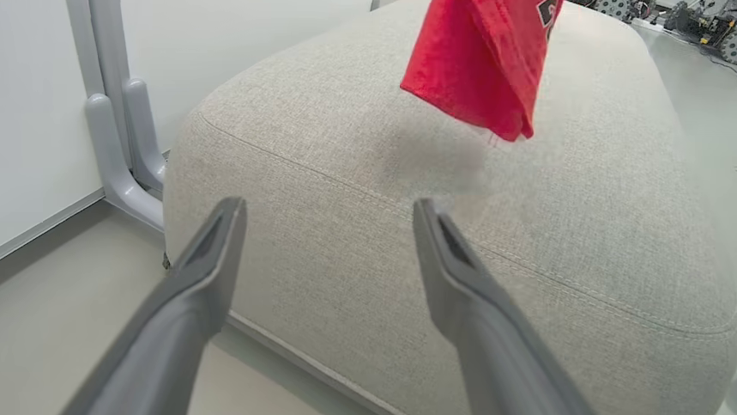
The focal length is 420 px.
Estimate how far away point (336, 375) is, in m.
0.448
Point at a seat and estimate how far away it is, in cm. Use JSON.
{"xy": [582, 237], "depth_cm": 32.8}
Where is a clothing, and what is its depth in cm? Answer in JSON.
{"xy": [498, 21], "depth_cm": 25.3}
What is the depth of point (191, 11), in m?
0.703
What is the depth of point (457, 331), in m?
0.079
